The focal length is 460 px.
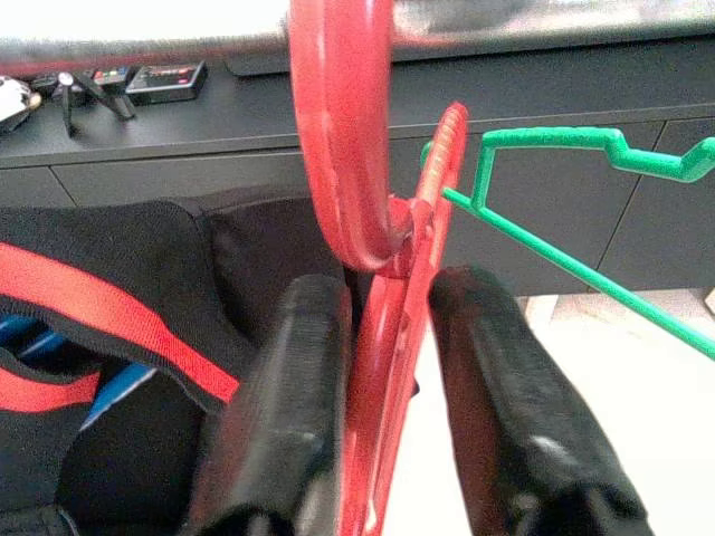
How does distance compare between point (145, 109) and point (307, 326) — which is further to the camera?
point (145, 109)

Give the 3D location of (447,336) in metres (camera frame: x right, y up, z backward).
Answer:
(0.016, -0.013, -0.086)

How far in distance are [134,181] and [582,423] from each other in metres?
0.619

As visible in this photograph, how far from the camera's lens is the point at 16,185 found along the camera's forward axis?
577 mm

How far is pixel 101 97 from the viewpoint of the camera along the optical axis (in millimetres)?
603

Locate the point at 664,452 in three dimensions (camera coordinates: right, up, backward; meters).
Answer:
(0.524, -0.322, -0.797)

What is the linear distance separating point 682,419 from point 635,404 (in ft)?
0.255

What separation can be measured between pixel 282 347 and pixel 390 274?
48 mm

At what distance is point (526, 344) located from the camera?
0.067 m

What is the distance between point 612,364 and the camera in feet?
2.964

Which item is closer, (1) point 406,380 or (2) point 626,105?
(1) point 406,380

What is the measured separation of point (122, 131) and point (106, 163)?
0.165 ft

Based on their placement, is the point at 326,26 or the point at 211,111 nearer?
the point at 326,26

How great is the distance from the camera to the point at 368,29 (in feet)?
0.209

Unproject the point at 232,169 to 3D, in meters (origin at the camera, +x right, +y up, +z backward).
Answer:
(-0.161, 0.122, -0.559)

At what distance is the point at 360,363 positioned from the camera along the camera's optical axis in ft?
0.355

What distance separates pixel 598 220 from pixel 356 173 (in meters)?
0.643

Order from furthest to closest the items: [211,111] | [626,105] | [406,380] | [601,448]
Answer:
[211,111]
[626,105]
[406,380]
[601,448]

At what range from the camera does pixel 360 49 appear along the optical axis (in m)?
0.064

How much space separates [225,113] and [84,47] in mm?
555

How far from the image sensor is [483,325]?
0.233ft

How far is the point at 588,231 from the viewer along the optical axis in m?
0.641

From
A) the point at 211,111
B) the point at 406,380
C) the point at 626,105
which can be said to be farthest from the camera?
the point at 211,111
